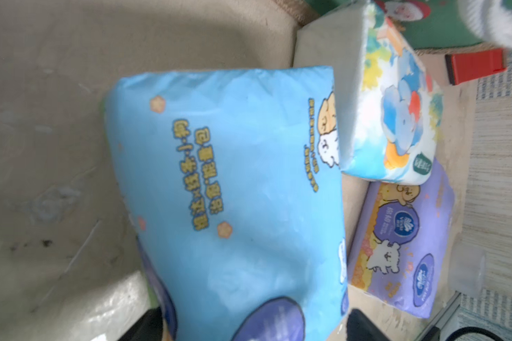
Scanning the image column by column from right to left, which do you reach first, the light blue tissue pack @ (225, 157) or the bagged lilac pack @ (400, 242)?
the bagged lilac pack
Which way would you flick the light blue tissue pack @ (225, 157), right or left from the camera's view, to shrink its gap to the bagged lilac pack @ (400, 242)?
right
Scanning the photo bottom row first and moving up, which gets encountered earlier, the bagged lilac pack @ (400, 242) or the light blue tissue pack @ (225, 157)?
the bagged lilac pack
A graduated filter darkens the photo progressively toward its top edge. Which of the light blue tissue pack @ (225, 157) or the bagged lilac pack @ (400, 242) gets darkened more?
the light blue tissue pack
Suppose a radar at the camera lens pinged once. Would the echo off the light blue tissue pack @ (225, 157) arrive after the echo off the bagged lilac pack @ (400, 242)?
no
If a second camera were placed far out along the first camera's view direction, facing back at it, which object would it see as more distant, the light blue tissue pack @ (225, 157) or the bagged lilac pack @ (400, 242)?
the light blue tissue pack
